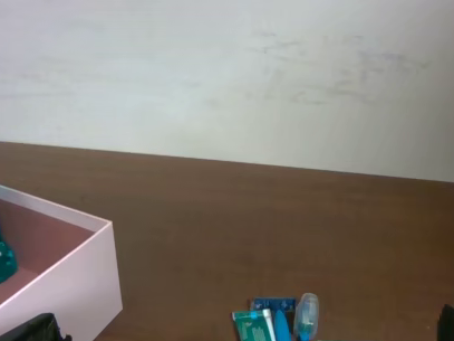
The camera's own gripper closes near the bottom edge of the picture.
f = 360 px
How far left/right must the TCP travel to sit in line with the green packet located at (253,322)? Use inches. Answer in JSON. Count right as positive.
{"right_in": 0.6}
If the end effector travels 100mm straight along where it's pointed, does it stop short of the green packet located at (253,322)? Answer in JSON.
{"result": true}
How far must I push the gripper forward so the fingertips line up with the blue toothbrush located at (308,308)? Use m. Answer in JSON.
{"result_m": 0.169}
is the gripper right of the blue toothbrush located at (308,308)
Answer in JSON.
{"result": false}
